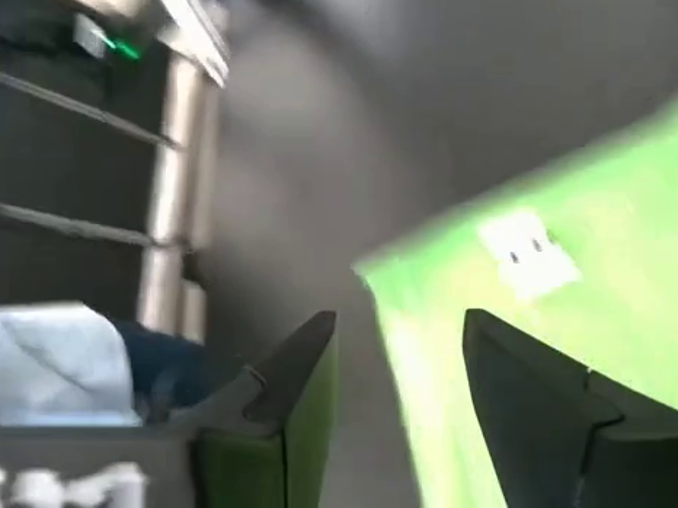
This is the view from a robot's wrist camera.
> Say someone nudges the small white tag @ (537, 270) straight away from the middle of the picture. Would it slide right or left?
Right.
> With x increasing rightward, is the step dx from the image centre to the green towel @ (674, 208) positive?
Yes.
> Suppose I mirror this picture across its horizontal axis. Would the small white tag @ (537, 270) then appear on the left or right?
Right.
